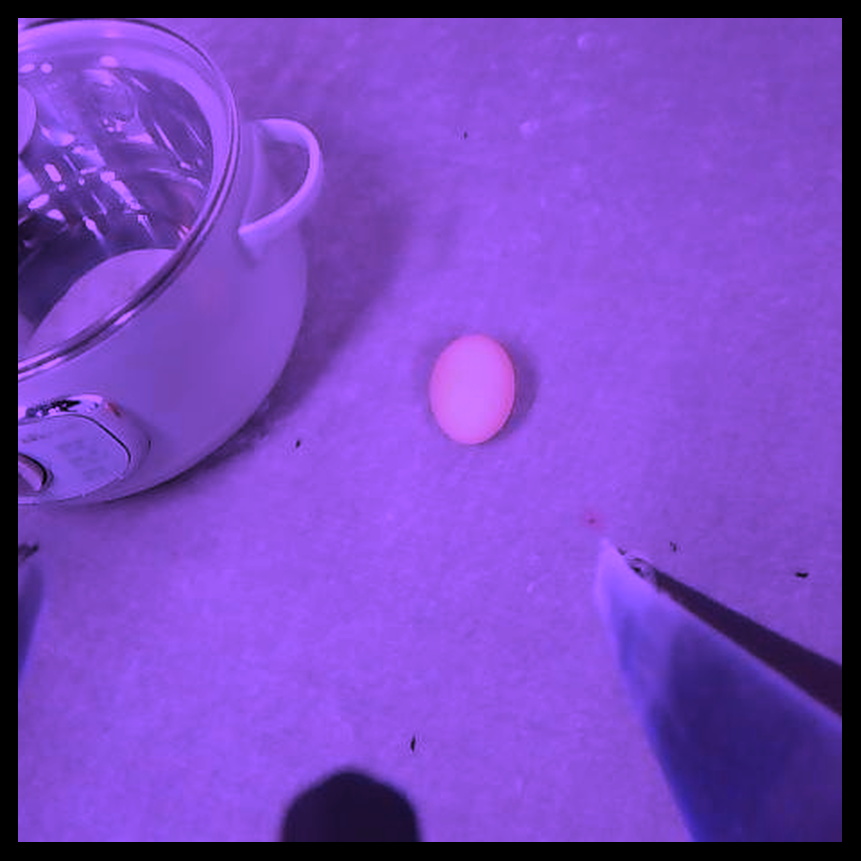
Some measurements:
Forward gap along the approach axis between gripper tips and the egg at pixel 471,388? About 25.5 centimetres along the axis.
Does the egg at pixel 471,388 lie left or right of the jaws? From what I can see, right.
